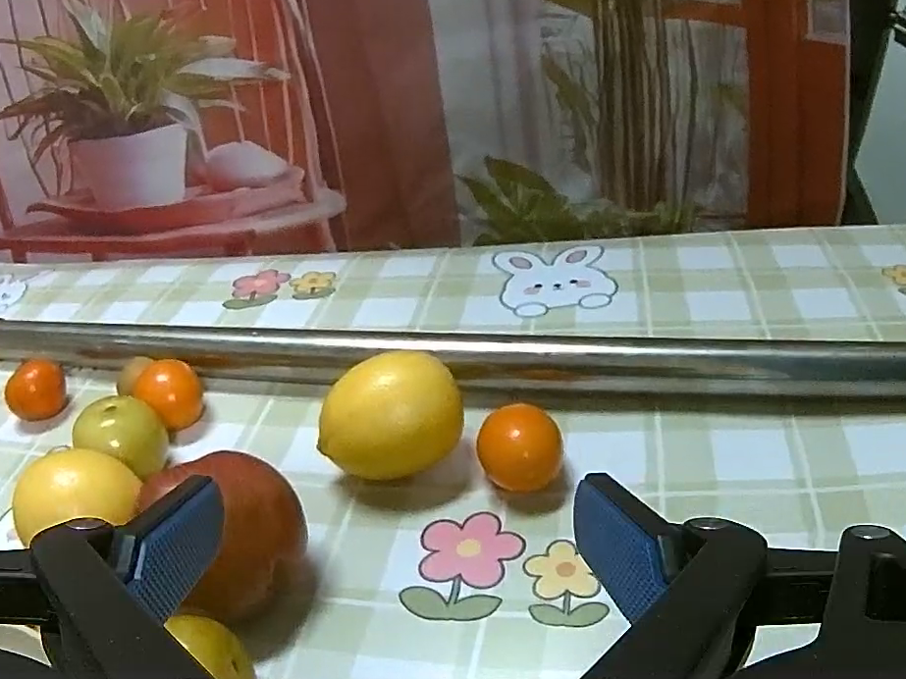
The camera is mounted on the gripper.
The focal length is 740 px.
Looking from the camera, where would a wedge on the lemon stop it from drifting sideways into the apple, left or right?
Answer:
Left.
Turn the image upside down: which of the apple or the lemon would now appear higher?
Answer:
The apple.
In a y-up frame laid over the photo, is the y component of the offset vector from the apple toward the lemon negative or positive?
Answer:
Positive.
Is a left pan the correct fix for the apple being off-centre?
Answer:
Yes.
